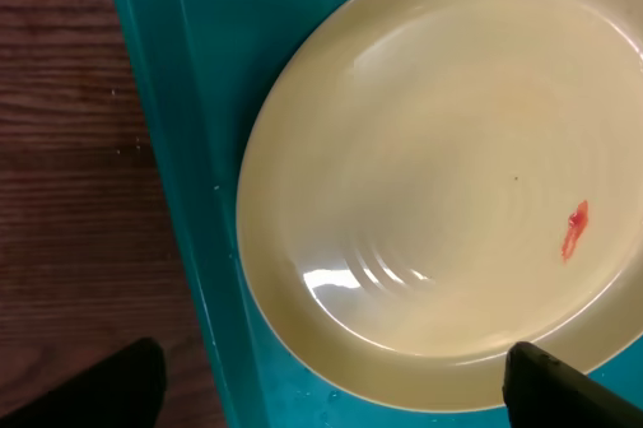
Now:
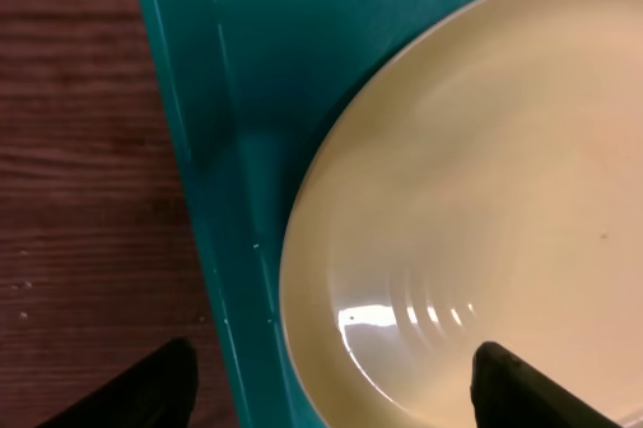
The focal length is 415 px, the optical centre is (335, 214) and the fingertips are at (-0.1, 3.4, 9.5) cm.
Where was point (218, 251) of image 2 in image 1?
[182, 190]
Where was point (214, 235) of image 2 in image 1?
[178, 175]
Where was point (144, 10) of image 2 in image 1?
out of view
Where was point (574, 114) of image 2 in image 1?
[491, 71]
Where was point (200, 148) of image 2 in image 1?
[163, 95]
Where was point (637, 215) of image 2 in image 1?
[544, 161]
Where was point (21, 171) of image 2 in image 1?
out of view
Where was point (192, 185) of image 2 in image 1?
[157, 129]
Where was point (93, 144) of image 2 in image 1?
[62, 91]
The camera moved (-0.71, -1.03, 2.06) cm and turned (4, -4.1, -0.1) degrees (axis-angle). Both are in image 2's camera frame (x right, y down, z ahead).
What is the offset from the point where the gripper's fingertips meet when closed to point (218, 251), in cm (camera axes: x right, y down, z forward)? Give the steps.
In image 1: (182, 190)
Lens distortion: small
With the camera's turn undone = (182, 190) rotated by (-4, 4.1, 0.1) degrees = (215, 219)
Disparity in y = 219 - 251 = -32 px
Pixels from centre = 219 - 214 = 5 px
Depth = (focal length * move down - pixels from centre * move ahead) / disparity = (415 * (-1.03) - 5 * 2.06) / (-32) = (-427.45 - 10.3) / (-32) = -437.75 / (-32) = 13.7 cm
Right of the camera = (x - centre x) * depth / focal length = (218 - 335) * 13.7 / 415 = -3.9 cm
Down from the camera = (y - centre y) * depth / focal length = (251 - 214) * 13.7 / 415 = 1.2 cm
Offset = (right, down, depth) - fingertips = (-3.9, 1.2, 13.7) - (-0.1, 3.4, 9.5) = (-3.8, -2.2, 4.2) cm
Would the fingertips close on that exact spot? no
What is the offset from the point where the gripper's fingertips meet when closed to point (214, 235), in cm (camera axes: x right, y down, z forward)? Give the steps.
In image 1: (178, 175)
Lens distortion: small
With the camera's turn undone = (178, 175) rotated by (-4, 4.1, 0.1) degrees = (212, 204)
Disparity in y = 204 - 235 = -31 px
Pixels from centre = 204 - 214 = -10 px
Depth = (focal length * move down - pixels from centre * move ahead) / disparity = (415 * (-1.03) - (-10) * 2.06) / (-31) = (-427.45 - (-20.6)) / (-31) = -406.85 / (-31) = 13.1 cm
Right of the camera = (x - centre x) * depth / focal length = (214 - 335) * 13.1 / 415 = -3.8 cm
Down from the camera = (y - centre y) * depth / focal length = (235 - 214) * 13.1 / 415 = 0.7 cm
Offset = (right, down, depth) - fingertips = (-3.8, 0.7, 13.1) - (-0.1, 3.4, 9.5) = (-3.7, -2.7, 3.6) cm
Would the fingertips close on that exact spot? no
